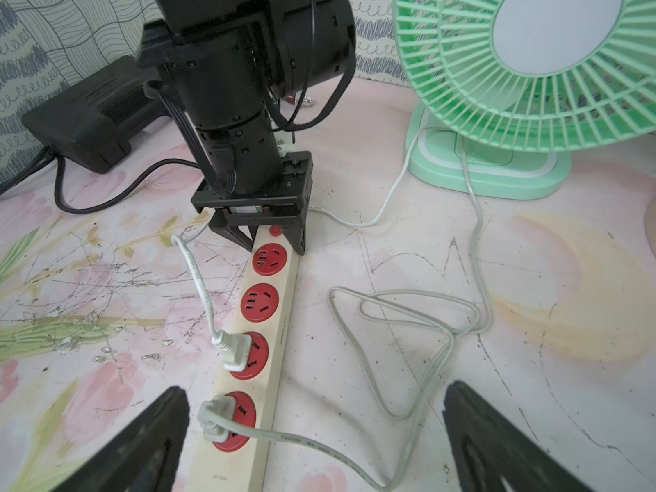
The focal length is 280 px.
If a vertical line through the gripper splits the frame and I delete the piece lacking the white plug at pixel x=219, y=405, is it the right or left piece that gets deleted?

right

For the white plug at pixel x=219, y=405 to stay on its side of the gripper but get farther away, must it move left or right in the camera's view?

left

